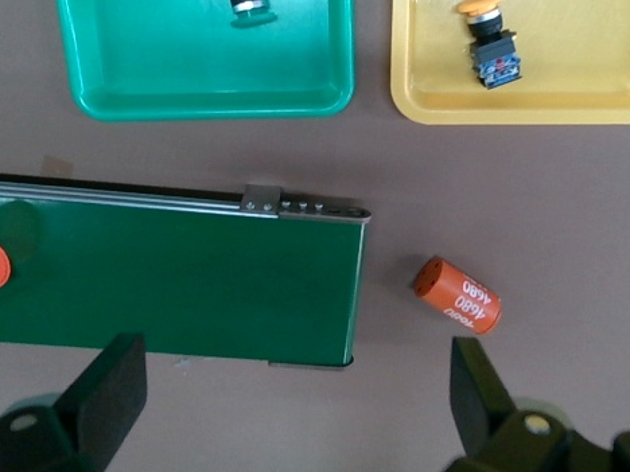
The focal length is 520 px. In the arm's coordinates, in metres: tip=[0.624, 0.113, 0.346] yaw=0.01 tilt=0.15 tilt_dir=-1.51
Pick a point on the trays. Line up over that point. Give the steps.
Trays: pixel (107, 92)
Where the gripper would land: (319, 128)
Error right in the picture ≈ -0.196 m
Error up in the picture ≈ 0.039 m
Picture right, in the arm's axes = (cos(yaw), sin(yaw)) = (cos(0.01), sin(0.01)) = (1.000, 0.010)
Picture up, in the arm's axes = (-sin(yaw), cos(yaw)) = (-0.010, 1.000)
Move = error right × picture right + error up × picture up = -0.196 × (1.000, 0.010) + 0.039 × (-0.010, 1.000) = (-0.196, 0.037) m
New position = tip + move = (0.624, 0.113) + (-0.196, 0.037) = (0.428, 0.150) m
Length of the move = √((-0.196)² + 0.037²) = 0.199 m
Lined up already (within 0.02 m)? 0.199 ≥ 0.02, so no
